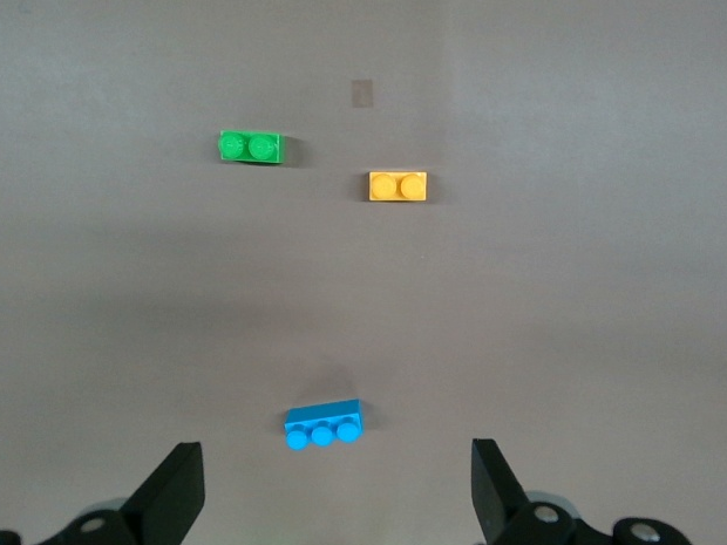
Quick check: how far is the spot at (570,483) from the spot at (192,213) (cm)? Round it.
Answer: about 63 cm
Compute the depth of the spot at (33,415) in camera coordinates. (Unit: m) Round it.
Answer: about 0.61 m
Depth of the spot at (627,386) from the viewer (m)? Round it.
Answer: about 0.60 m
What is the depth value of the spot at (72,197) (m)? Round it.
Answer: about 0.54 m
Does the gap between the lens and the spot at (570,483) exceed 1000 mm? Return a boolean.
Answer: false
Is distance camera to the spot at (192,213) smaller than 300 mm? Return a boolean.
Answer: false
